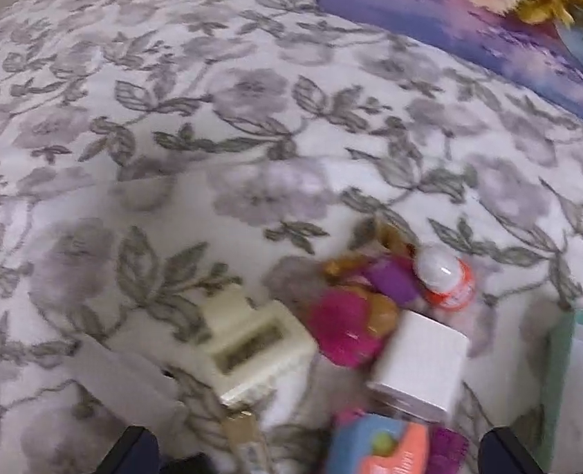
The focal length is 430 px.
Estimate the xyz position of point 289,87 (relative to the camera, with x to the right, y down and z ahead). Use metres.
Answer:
(-0.003, -0.123, 0.334)

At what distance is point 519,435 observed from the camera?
190 mm

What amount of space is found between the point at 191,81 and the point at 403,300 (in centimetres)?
25.3

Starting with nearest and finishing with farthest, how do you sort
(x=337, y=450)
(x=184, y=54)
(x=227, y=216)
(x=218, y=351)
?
(x=337, y=450)
(x=218, y=351)
(x=227, y=216)
(x=184, y=54)

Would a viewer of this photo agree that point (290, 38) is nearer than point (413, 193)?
No

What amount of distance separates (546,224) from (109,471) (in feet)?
0.98

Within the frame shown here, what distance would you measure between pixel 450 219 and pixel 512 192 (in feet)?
0.18

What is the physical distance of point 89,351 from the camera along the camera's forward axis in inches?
6.67

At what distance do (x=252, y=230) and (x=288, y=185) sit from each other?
3.9 cm

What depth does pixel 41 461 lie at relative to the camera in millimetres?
177

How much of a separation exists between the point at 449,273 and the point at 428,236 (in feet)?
0.28

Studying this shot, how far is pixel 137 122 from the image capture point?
31.0 cm

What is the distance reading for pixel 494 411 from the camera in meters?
0.20

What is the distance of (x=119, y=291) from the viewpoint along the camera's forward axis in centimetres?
23.3

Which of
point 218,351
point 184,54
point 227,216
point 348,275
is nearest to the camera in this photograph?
point 218,351

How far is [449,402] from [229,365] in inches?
4.13

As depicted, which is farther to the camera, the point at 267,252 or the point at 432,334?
the point at 267,252

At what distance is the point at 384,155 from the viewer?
29.3cm

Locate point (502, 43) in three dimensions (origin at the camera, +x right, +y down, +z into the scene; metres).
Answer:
(0.196, -0.198, 0.346)

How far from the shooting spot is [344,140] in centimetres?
30.0

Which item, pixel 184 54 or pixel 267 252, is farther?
pixel 184 54

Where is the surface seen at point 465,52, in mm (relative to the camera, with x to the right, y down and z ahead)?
(167, -192, 372)

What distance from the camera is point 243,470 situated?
0.544ft
